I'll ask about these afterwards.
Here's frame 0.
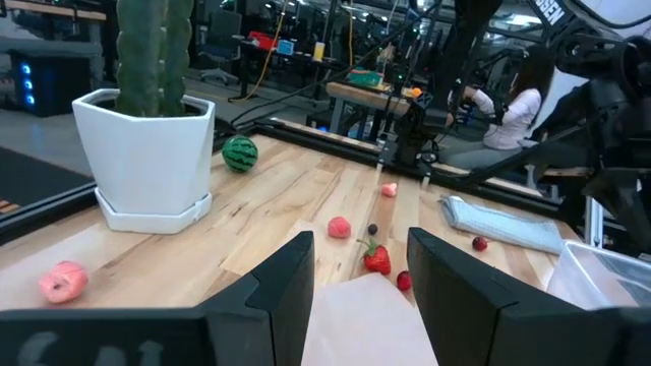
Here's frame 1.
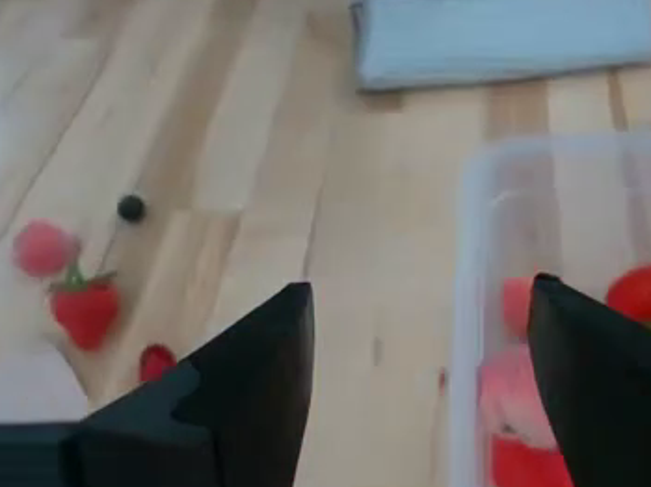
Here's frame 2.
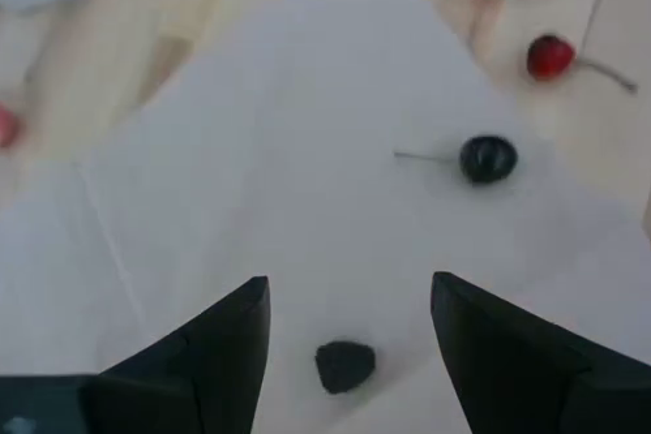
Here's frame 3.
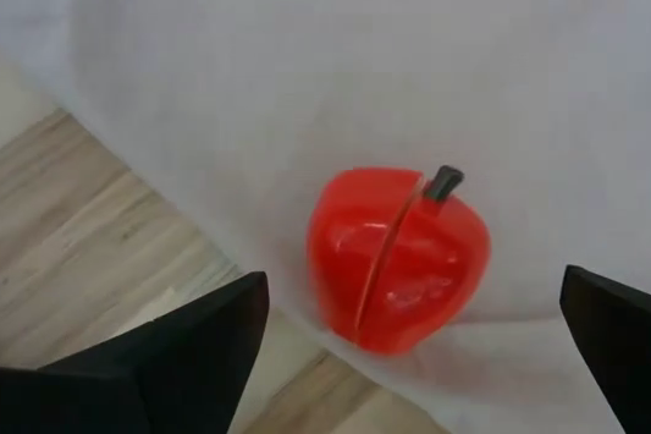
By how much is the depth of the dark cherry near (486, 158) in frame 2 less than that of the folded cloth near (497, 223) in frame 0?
37.8 cm

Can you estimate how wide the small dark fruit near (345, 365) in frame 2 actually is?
2.7 cm

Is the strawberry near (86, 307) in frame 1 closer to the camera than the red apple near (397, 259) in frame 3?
no

